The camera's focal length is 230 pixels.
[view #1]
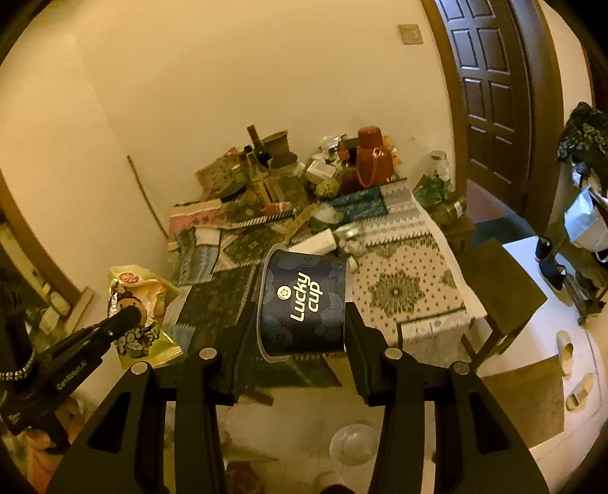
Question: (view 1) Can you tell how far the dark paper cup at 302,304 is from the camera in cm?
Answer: 11.5 cm

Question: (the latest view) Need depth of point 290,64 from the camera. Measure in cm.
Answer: 63.4 cm

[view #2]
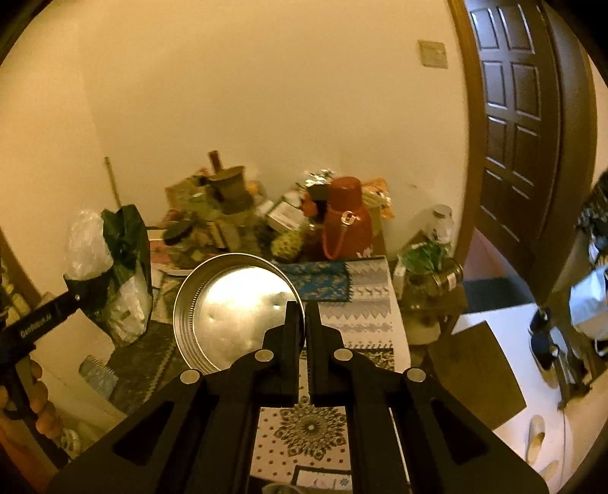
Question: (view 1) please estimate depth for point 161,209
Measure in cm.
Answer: 108.0 cm

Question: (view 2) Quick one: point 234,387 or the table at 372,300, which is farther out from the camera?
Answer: The table at 372,300

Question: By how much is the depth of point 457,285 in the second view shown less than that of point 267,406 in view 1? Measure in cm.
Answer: 25.8 cm

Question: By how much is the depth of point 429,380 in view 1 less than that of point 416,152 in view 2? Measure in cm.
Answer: 54.2 cm

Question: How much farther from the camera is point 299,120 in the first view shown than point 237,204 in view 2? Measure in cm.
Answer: 26.4 cm

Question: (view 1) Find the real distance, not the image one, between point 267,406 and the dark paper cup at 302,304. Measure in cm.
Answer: 105.8 cm

